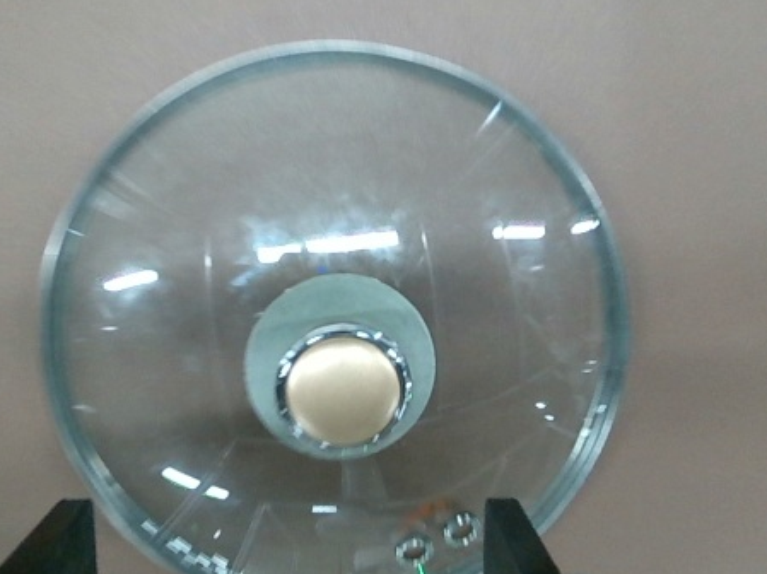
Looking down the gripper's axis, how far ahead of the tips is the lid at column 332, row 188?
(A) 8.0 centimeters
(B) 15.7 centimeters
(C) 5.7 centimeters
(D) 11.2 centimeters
(D) 11.2 centimeters
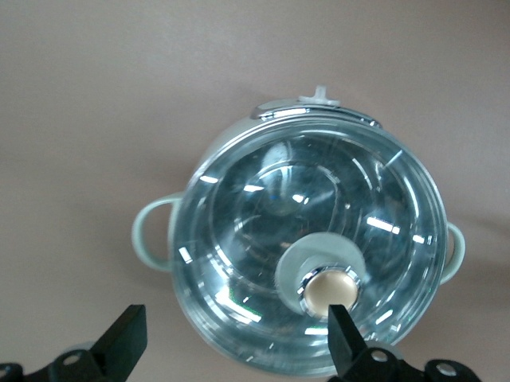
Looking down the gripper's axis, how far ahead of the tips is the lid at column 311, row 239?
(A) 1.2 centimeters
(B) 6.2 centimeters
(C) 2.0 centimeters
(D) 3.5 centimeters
(B) 6.2 centimeters
